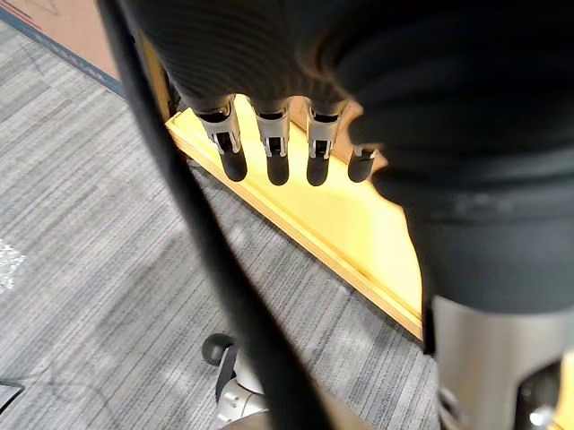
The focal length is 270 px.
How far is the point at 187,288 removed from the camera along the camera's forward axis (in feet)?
1.908

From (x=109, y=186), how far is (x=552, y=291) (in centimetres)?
73.4

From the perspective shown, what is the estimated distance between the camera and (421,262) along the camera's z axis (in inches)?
2.62

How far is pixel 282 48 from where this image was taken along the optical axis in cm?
6.2

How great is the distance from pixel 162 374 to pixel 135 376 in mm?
49

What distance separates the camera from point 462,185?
0.171 feet

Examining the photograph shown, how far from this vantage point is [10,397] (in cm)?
48.4

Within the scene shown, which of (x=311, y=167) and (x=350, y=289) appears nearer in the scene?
(x=311, y=167)

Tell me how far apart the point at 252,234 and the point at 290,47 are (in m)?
0.570

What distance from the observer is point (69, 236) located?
574 mm

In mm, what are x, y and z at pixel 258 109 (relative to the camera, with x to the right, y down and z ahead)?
(-13, -41, 96)

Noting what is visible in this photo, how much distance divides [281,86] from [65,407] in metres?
0.705

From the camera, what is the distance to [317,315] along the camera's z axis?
1.958 feet

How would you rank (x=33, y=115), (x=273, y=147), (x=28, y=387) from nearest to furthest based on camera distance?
(x=273, y=147) < (x=28, y=387) < (x=33, y=115)

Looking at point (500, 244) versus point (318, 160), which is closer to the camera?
point (500, 244)

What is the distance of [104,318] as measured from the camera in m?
0.543

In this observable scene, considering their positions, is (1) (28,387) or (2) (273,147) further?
(1) (28,387)

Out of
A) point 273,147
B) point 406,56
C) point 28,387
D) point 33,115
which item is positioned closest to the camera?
point 406,56

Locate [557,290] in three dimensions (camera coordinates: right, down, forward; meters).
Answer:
(0.050, 0.013, 0.051)

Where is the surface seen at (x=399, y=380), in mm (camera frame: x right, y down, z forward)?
(233, 347, 604)

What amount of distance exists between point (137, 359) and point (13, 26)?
2.927ft

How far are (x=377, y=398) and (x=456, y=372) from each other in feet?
2.064

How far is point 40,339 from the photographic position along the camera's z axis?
1.688ft
